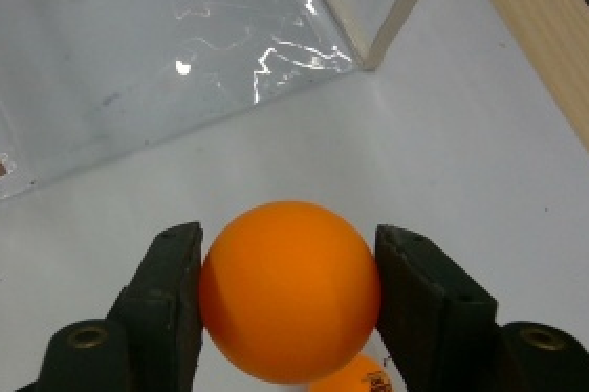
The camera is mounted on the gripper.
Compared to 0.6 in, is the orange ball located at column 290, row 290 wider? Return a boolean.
True
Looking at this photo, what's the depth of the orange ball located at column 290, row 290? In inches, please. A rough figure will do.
About 3 in.
